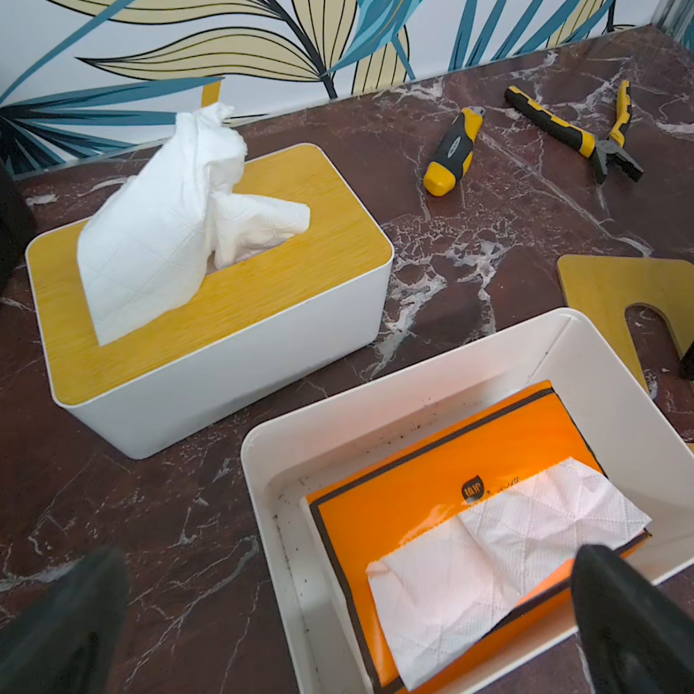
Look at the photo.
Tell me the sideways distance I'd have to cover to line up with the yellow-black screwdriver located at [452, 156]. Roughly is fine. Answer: 106 mm right to line up with the yellow-black screwdriver located at [452, 156].
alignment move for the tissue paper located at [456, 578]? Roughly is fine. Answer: 50 mm right and 115 mm down.
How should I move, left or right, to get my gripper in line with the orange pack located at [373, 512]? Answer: Confirmed: right.
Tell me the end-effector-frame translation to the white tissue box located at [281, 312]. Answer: The fingertips will meet the white tissue box located at [281, 312] after a gripper-frame move of 39 mm left, 43 mm down and 182 mm forward.
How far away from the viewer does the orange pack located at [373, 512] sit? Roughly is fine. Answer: Its depth is about 231 mm.
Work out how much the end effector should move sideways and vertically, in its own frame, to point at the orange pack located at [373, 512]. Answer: Aligning the claw with the orange pack located at [373, 512] in the gripper's own frame takes 13 mm right and 104 mm down.
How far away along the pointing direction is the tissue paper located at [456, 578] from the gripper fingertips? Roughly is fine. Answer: Estimated 75 mm.
